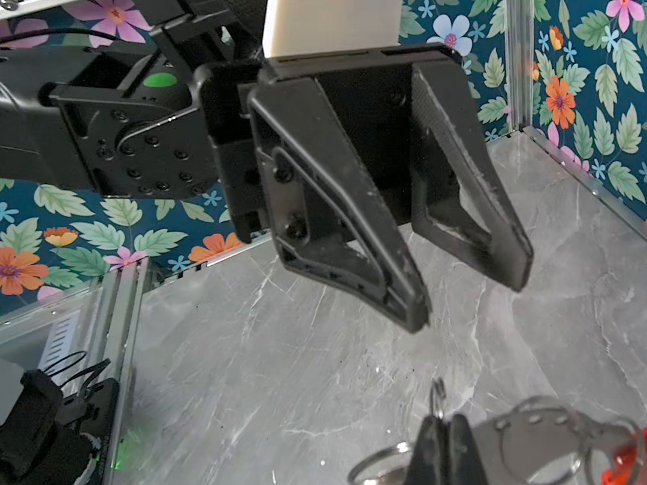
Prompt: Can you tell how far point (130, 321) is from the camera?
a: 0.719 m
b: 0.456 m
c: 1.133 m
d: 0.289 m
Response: a

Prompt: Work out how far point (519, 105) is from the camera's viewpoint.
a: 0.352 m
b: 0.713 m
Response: b

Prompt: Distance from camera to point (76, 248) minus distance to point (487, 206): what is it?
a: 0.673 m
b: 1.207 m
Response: a

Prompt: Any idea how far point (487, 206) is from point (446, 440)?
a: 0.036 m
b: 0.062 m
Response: b

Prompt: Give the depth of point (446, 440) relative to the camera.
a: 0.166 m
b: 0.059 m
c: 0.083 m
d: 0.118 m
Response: c

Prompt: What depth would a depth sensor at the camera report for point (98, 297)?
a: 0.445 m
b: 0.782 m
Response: b

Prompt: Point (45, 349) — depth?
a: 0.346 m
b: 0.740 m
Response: b

